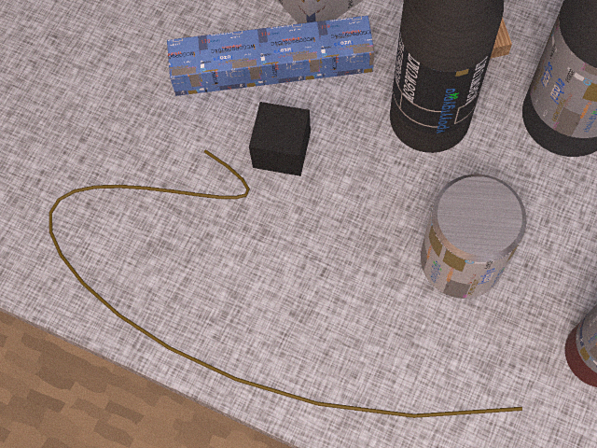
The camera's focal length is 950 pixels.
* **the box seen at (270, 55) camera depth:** 34.8 in
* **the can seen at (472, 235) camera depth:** 29.1 in
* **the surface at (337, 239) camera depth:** 33.8 in
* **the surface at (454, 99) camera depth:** 31.0 in
